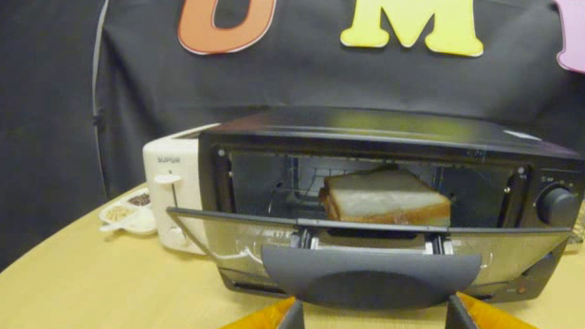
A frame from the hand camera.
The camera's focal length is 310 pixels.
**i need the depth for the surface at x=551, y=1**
49.7cm or so.

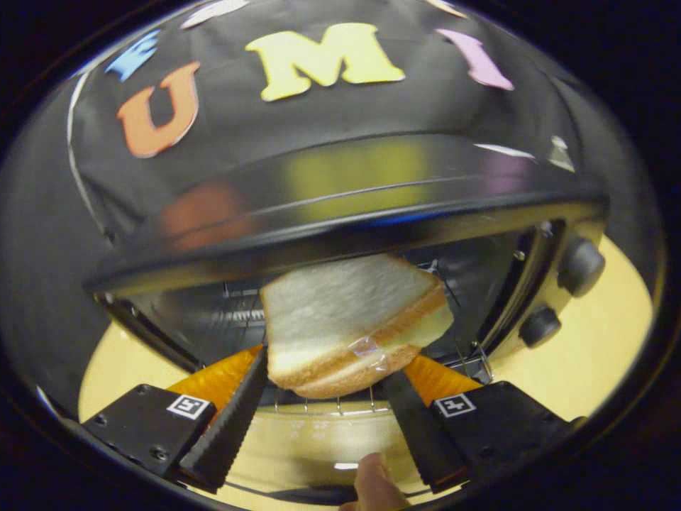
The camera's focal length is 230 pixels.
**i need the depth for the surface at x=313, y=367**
11.1cm or so.

